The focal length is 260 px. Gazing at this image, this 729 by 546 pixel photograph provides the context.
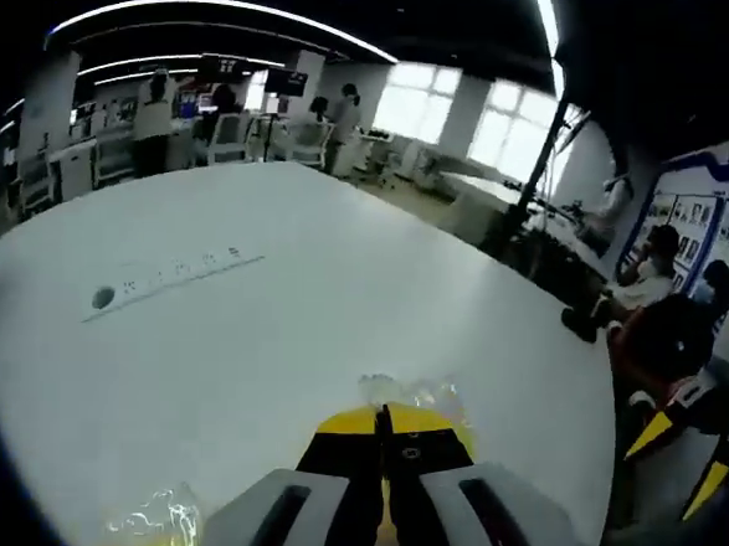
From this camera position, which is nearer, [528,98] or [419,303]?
[419,303]

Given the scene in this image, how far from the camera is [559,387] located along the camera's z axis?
257 mm

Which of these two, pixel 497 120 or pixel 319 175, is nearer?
pixel 319 175

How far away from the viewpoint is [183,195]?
0.502m

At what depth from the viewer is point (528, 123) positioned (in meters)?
3.252

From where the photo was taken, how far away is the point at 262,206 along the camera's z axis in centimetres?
52.1

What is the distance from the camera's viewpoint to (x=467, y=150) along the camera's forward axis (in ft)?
13.349

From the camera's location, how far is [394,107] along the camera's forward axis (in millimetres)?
4623

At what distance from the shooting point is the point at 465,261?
1.714 feet

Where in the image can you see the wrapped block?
(149, 528)

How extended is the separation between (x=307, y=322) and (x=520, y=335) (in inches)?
12.21

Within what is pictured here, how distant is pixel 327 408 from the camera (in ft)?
0.654

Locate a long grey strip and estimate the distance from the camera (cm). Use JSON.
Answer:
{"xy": [167, 279], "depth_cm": 27.2}

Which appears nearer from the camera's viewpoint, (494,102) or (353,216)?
(353,216)

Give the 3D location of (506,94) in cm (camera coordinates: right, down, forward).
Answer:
(236.6, -313.0, 328.8)

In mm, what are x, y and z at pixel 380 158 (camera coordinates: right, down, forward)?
(263, -2049, 4382)

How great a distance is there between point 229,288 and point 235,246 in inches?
4.15

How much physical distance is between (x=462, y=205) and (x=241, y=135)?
7.427ft

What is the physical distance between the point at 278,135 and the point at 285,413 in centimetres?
349.6
